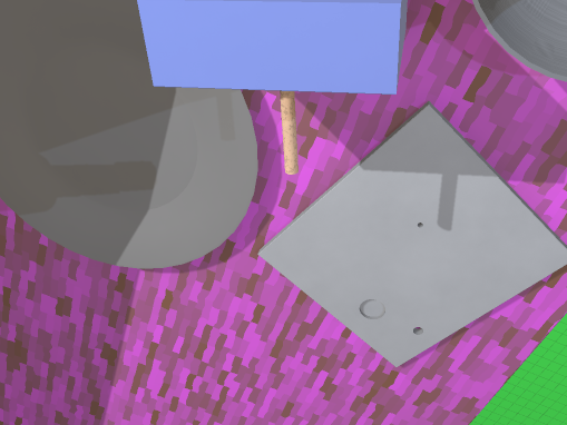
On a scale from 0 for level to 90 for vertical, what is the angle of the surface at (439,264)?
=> 0 degrees
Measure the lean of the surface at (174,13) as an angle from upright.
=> 90 degrees
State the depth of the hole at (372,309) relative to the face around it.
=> 0.4cm
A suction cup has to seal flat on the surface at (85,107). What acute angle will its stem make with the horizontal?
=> 90 degrees
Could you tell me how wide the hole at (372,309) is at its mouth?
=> 2.5cm
